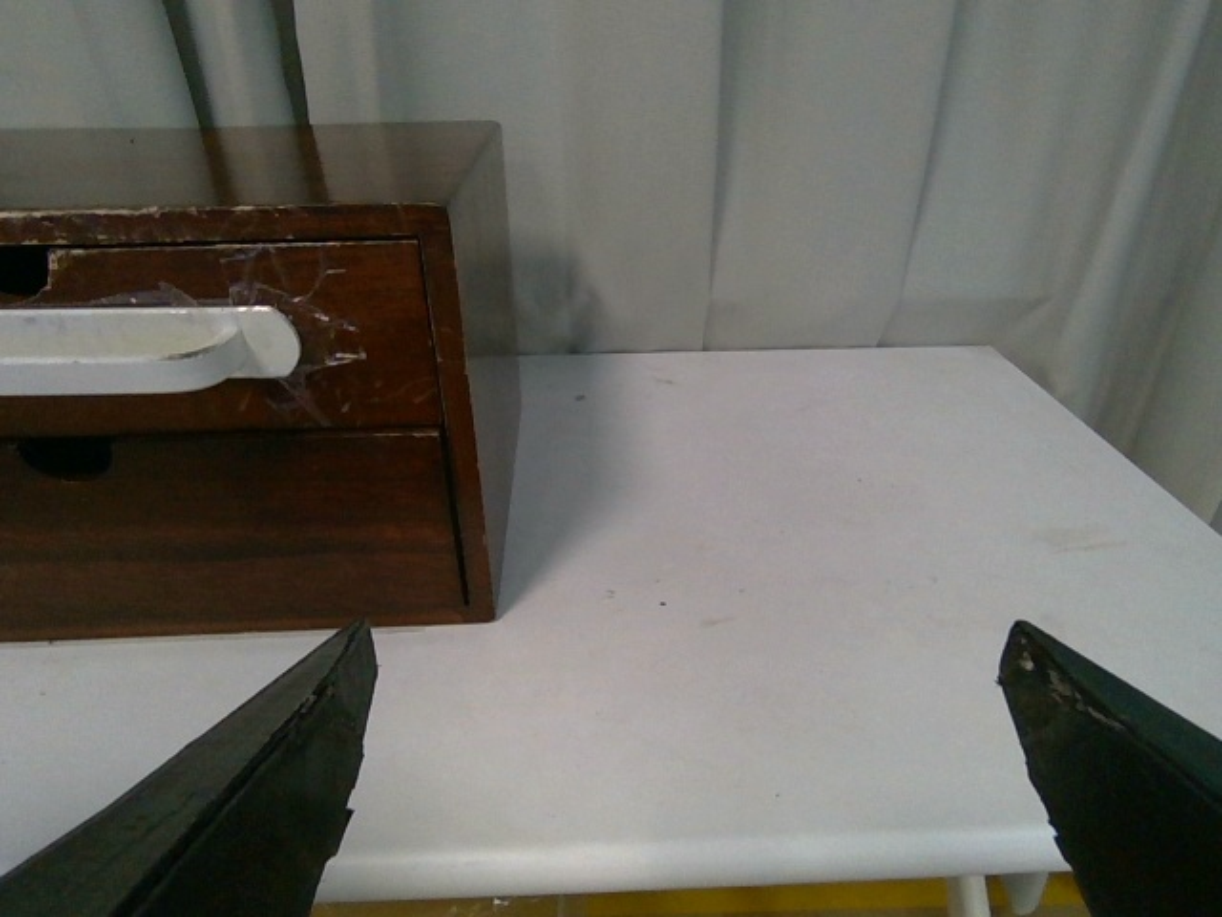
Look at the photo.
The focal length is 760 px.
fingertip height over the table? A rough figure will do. The tips are 207 millimetres up.
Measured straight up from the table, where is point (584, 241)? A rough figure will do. It's 109 millimetres up.
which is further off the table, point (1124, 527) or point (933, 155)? It's point (933, 155).
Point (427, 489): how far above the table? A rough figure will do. It's 90 millimetres up.
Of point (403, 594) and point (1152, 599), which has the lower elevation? Point (1152, 599) is lower.
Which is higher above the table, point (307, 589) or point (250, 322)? Point (250, 322) is higher.
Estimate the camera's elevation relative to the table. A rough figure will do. The camera is at 279 millimetres.
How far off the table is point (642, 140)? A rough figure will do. It's 188 millimetres up.
